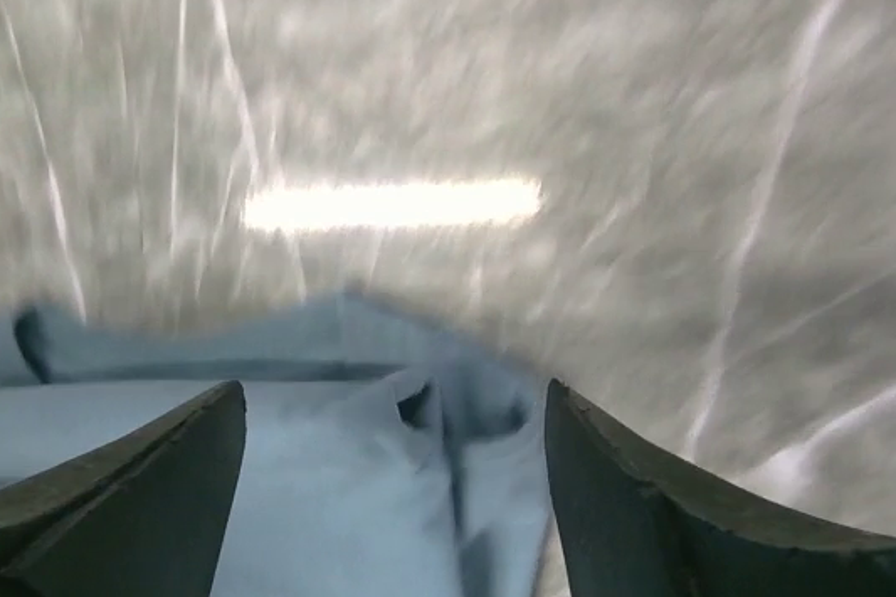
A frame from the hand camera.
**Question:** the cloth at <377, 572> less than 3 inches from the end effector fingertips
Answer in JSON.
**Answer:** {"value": false}

